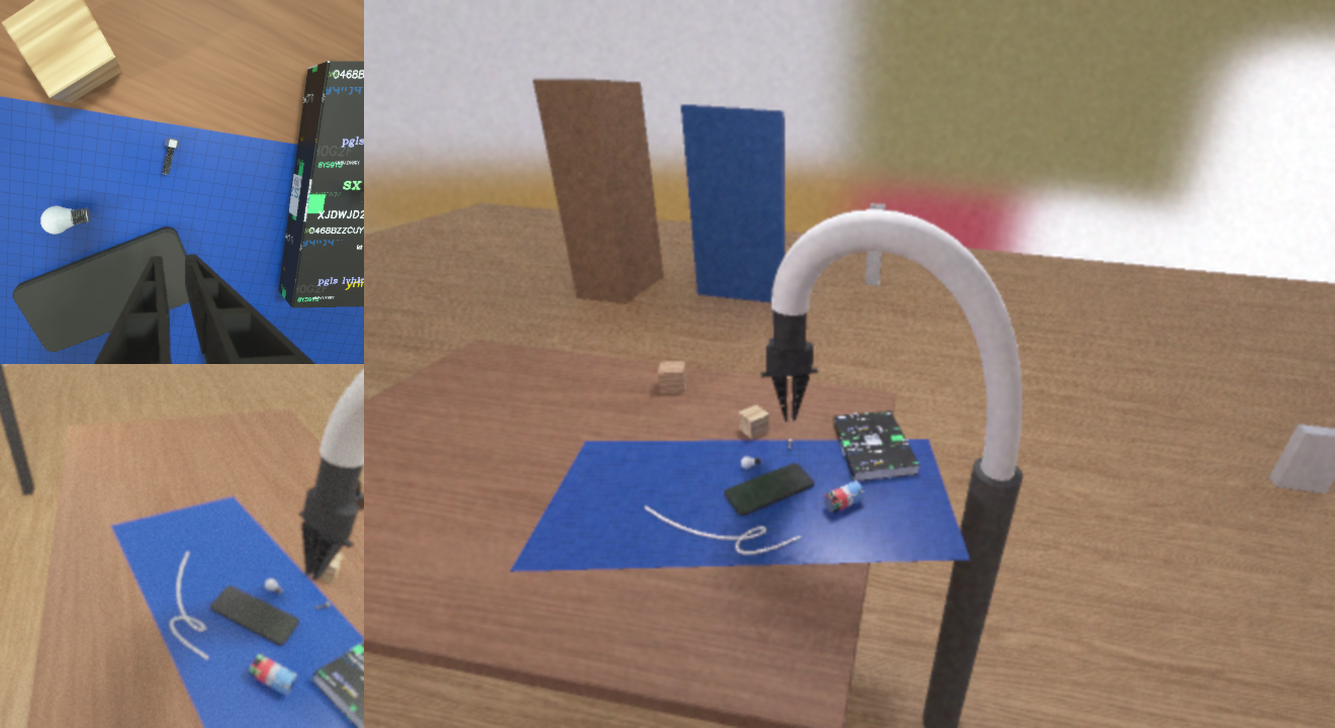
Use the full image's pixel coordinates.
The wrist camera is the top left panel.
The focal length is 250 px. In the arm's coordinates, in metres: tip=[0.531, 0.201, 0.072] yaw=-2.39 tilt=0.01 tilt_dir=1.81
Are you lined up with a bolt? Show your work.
Bolt: pixel (169, 154)
Where the gripper would land: (161, 204)
Offset right in the picture ~ 0.006 m
Offset up in the picture ~ 0.040 m
Picture right, in the arm's axes = (cos(yaw), sin(yaw)) = (cos(-2.39), sin(-2.39)) = (-0.731, -0.683)
Picture up, in the arm's axes = (-sin(yaw), cos(yaw)) = (0.683, -0.731)
Move = offset right * picture right + offset up * picture up = 0.006 * (-0.731, -0.683) + 0.040 * (0.683, -0.731) = (0.023, -0.033) m
Goal = tip + move = (0.531, 0.201) + (0.023, -0.033) = (0.554, 0.168) m
Length of the move = sqrt(0.023**2 + (-0.033)**2) = 0.040 m
Lined up (within 0.02 m)? 0.040 >= 0.02, so no
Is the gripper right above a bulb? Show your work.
Bulb: pixel (64, 218)
Where the gripper would land: (161, 204)
Offset right in the picture ~ -0.071 m
Offset up in the picture ~ -0.003 m
Picture right, in the arm's axes = (cos(yaw), sin(yaw)) = (cos(-2.39), sin(-2.39)) = (-0.731, -0.683)
Picture up, in the arm's axes = (-sin(yaw), cos(yaw)) = (0.683, -0.731)
Move = offset right * picture right + offset up * picture up = -0.071 * (-0.731, -0.683) + (-0.003) * (0.683, -0.731) = (0.050, 0.051) m
Goal = tip + move = (0.531, 0.201) + (0.050, 0.051) = (0.581, 0.252) m
Length of the move = sqrt(0.050**2 + 0.051**2) = 0.071 m
Lined up (within 0.02 m)? 0.071 >= 0.02, so no
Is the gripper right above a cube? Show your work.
Cube: pixel (63, 47)
Where the gripper would land: (161, 204)
Offset right in the picture ~ -0.053 m
Offset up in the picture ~ 0.103 m
Picture right, in the arm's axes = (cos(yaw), sin(yaw)) = (cos(-2.39), sin(-2.39)) = (-0.731, -0.683)
Picture up, in the arm's axes = (-sin(yaw), cos(yaw)) = (0.683, -0.731)
Move = offset right * picture right + offset up * picture up = -0.053 * (-0.731, -0.683) + 0.103 * (0.683, -0.731) = (0.109, -0.039) m
Goal = tip + move = (0.531, 0.201) + (0.109, -0.039) = (0.640, 0.162) m
Length of the move = sqrt(0.109**2 + (-0.039)**2) = 0.116 m
Lined up (within 0.02 m)? 0.116 >= 0.02, so no
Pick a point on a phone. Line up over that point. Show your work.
Phone: pixel (98, 289)
Where the gripper would land: (161, 204)
Offset right in the picture ~ -0.054 m
Offset up in the picture ~ -0.069 m
Picture right, in the arm's axes = (cos(yaw), sin(yaw)) = (cos(-2.39), sin(-2.39)) = (-0.731, -0.683)
Picture up, in the arm's axes = (-sin(yaw), cos(yaw)) = (0.683, -0.731)
Move = offset right * picture right + offset up * picture up = -0.054 * (-0.731, -0.683) + (-0.069) * (0.683, -0.731) = (-0.008, 0.087) m
Goal = tip + move = (0.531, 0.201) + (-0.008, 0.087) = (0.523, 0.288) m
Length of the move = sqrt((-0.008)**2 + 0.087**2) = 0.087 m
Lined up already (within 0.02 m)? 0.087 >= 0.02, so no
